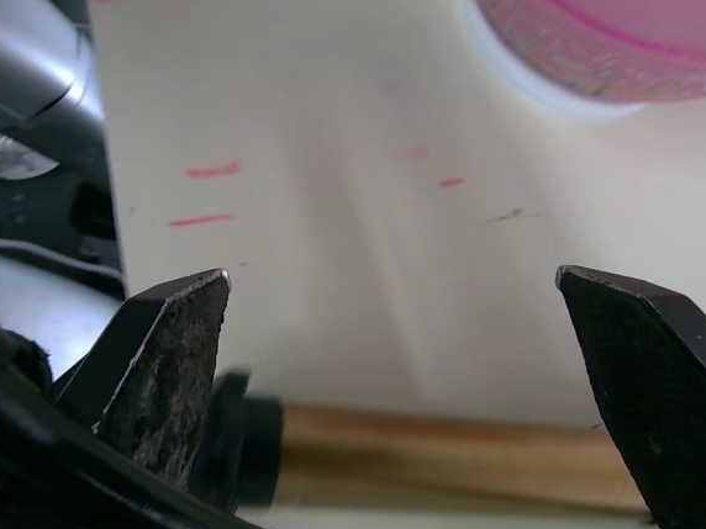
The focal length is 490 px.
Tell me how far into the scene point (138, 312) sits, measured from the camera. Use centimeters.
That's 6.9 cm.

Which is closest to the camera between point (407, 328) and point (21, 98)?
Point (407, 328), I think.

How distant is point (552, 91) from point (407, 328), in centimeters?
Roughly 14.5 cm in a straight line.

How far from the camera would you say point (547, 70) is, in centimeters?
It's roughly 20.5 cm from the lens.

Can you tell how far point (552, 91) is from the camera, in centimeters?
Estimated at 23.8 cm.

